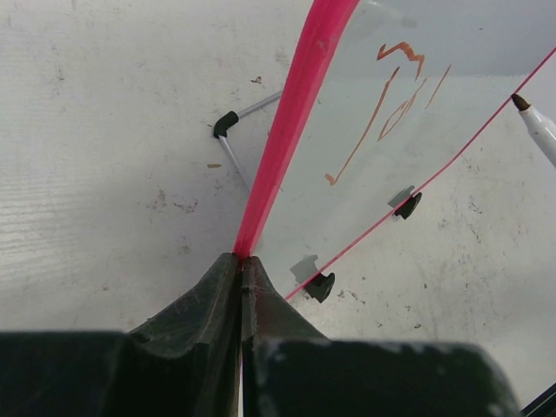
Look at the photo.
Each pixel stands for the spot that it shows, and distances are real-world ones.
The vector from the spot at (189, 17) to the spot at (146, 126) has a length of 105 mm.
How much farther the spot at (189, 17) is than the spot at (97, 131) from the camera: 54 mm.
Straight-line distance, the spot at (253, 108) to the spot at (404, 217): 202 mm.
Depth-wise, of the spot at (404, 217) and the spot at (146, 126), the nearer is the spot at (146, 126).
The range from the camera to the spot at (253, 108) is 354 mm.
